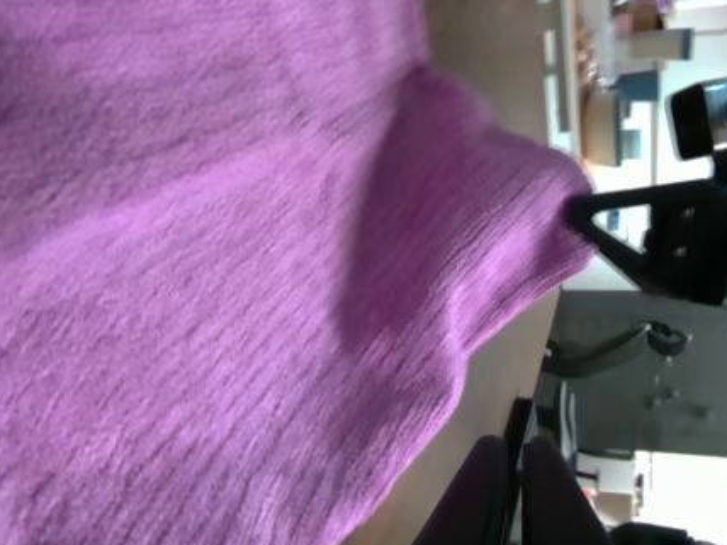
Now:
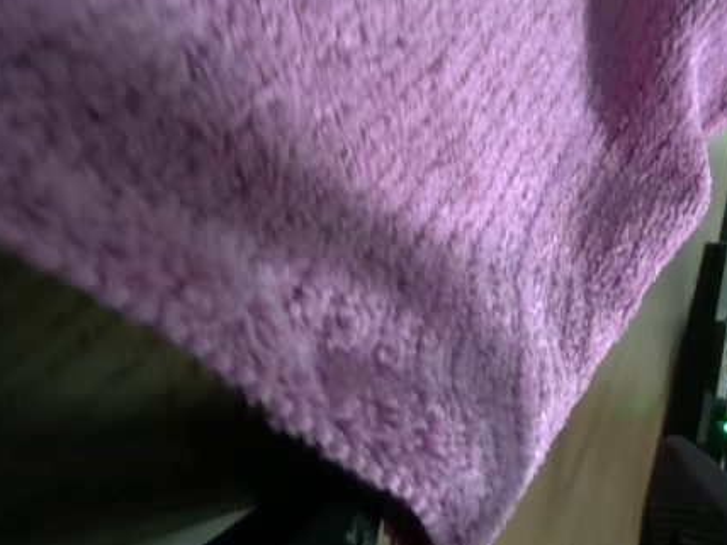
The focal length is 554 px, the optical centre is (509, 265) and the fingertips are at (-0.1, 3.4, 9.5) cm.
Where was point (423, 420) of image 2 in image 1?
out of view
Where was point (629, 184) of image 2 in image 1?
[391, 392]
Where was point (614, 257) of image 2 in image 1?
[367, 454]
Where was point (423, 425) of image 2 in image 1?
out of view
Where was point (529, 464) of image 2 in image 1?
out of view
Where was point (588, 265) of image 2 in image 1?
[343, 462]
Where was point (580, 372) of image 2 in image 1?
out of view
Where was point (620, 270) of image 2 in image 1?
[371, 466]
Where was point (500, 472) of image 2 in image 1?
out of view
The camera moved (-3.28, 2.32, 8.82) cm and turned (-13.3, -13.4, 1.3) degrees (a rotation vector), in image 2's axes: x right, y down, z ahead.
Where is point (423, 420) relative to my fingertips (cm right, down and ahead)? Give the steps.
Match in image 1: out of view, so can't triangulate
Estimated depth ~ 10.0 cm
Right of the camera = (x - centre x) * depth / focal length = (423 - 509) * 10.0 / 554 = -1.6 cm
Down from the camera = (y - centre y) * depth / focal length = (420 - 265) * 10.0 / 554 = 2.8 cm
Offset = (right, down, depth) - fingertips = (-1.6, 2.8, 10.0) - (-0.1, 3.4, 9.5) = (-1.5, -0.6, 0.5) cm
Between the fingers? maybe
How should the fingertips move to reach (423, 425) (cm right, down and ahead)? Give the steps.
Match in image 1: out of view, so can't triangulate
Estimated depth ~ 10.0 cm
Right of the camera = (x - centre x) * depth / focal length = (423 - 509) * 10.0 / 554 = -1.6 cm
Down from the camera = (y - centre y) * depth / focal length = (425 - 265) * 10.0 / 554 = 2.9 cm
Offset = (right, down, depth) - fingertips = (-1.6, 2.9, 10.0) - (-0.1, 3.4, 9.5) = (-1.5, -0.5, 0.5) cm
Between the fingers? maybe
